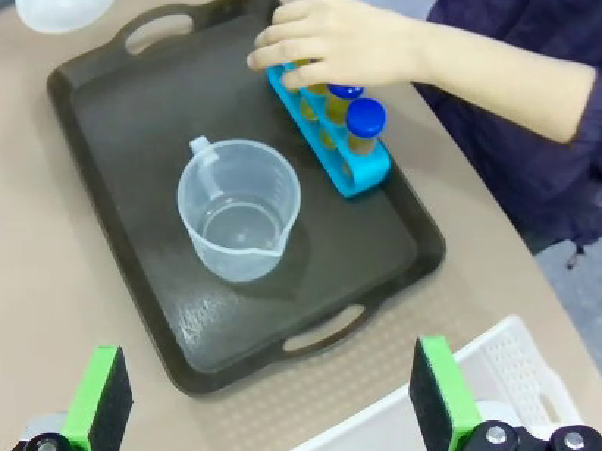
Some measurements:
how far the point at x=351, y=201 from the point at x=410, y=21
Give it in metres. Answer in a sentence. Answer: Measured point to point, the point at x=351, y=201 and the point at x=410, y=21 are 0.193 m apart.
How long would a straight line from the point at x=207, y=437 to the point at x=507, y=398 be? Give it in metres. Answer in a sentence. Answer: The distance from the point at x=207, y=437 to the point at x=507, y=398 is 0.282 m.
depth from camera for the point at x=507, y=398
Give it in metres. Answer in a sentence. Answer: The estimated depth of the point at x=507, y=398 from the camera is 0.469 m.
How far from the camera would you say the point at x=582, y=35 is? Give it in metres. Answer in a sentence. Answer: Relative to the camera, the point at x=582, y=35 sits at a depth of 0.453 m.
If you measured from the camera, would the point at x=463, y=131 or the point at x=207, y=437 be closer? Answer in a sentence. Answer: Out of the point at x=463, y=131 and the point at x=207, y=437, closest to the camera is the point at x=207, y=437.
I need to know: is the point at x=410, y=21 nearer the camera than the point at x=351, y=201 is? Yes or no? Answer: yes
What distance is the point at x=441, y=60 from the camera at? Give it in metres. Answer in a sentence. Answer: The camera's distance to the point at x=441, y=60 comes out to 0.412 m.
